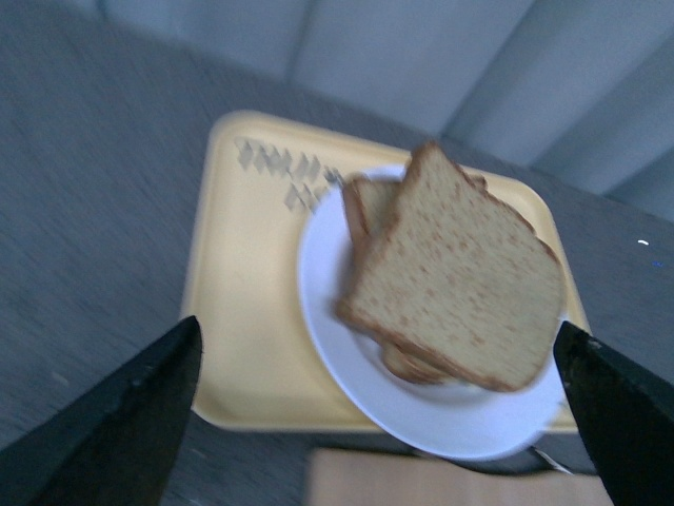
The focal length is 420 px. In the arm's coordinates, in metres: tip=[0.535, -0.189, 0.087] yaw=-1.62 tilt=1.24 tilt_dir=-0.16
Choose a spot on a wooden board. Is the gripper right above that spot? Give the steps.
Wooden board: pixel (342, 477)
Spot straight below the gripper: (253, 480)
Error right in the image: about 0.045 m
Error up in the image: about 0.003 m
Image right, in the arm's axes = (cos(yaw), sin(yaw)) = (cos(-1.62), sin(-1.62)) = (-0.049, -0.999)
Image up, in the arm's axes = (-sin(yaw), cos(yaw)) = (0.999, -0.049)
Move = error right * image right + error up * image up = 0.045 * (-0.049, -0.999) + 0.003 * (0.999, -0.049) = (0.001, -0.045) m
Target = tip + move = (0.535, -0.189) + (0.001, -0.045) = (0.536, -0.234) m
Distance to move = sqrt(0.001^2 + (-0.045)^2) = 0.045 m
Lined up (within 0.02 m)? 0.045 >= 0.02, so no
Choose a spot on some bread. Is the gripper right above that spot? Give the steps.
Bread: pixel (457, 284)
Spot straight below the gripper: (253, 480)
Error right in the image: about 0.090 m
Error up in the image: about 0.095 m
Image right, in the arm's axes = (cos(yaw), sin(yaw)) = (cos(-1.62), sin(-1.62)) = (-0.049, -0.999)
Image up, in the arm's axes = (-sin(yaw), cos(yaw)) = (0.999, -0.049)
Move = error right * image right + error up * image up = 0.090 * (-0.049, -0.999) + 0.095 * (0.999, -0.049) = (0.090, -0.095) m
Target = tip + move = (0.535, -0.189) + (0.090, -0.095) = (0.625, -0.284) m
Distance to move = sqrt(0.090^2 + (-0.095)^2) = 0.131 m
Lined up (within 0.02 m)? 0.131 >= 0.02, so no
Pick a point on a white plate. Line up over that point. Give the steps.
White plate: pixel (467, 422)
Spot straight below the gripper: (253, 480)
Error right in the image: about 0.119 m
Error up in the image: about 0.037 m
Image right, in the arm's axes = (cos(yaw), sin(yaw)) = (cos(-1.62), sin(-1.62)) = (-0.049, -0.999)
Image up, in the arm's axes = (-sin(yaw), cos(yaw)) = (0.999, -0.049)
Move = error right * image right + error up * image up = 0.119 * (-0.049, -0.999) + 0.037 * (0.999, -0.049) = (0.031, -0.121) m
Target = tip + move = (0.535, -0.189) + (0.031, -0.121) = (0.566, -0.310) m
Distance to move = sqrt(0.031^2 + (-0.121)^2) = 0.125 m
Lined up already (within 0.02 m)? 0.125 >= 0.02, so no
